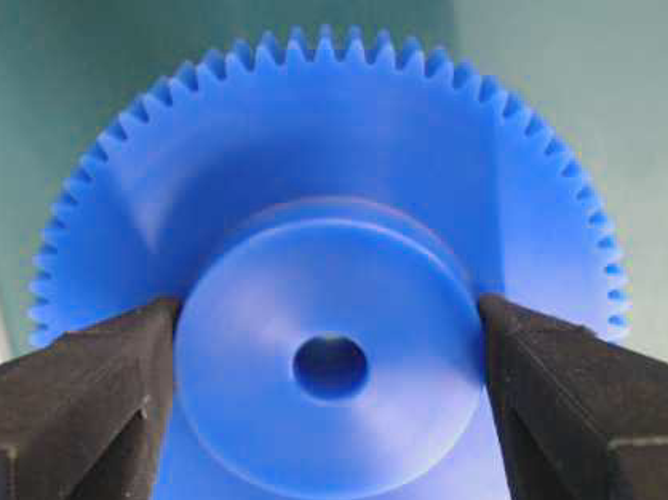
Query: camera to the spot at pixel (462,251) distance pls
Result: I'd estimate 17.2 centimetres.
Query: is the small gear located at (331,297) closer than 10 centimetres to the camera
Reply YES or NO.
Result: NO
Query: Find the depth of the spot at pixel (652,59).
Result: The camera is 23.2 centimetres from the spot at pixel (652,59).
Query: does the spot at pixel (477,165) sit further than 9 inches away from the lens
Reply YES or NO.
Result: NO
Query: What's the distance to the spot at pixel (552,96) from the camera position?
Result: Depth: 23.6 centimetres.
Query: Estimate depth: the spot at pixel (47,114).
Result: It's 24.0 centimetres away.
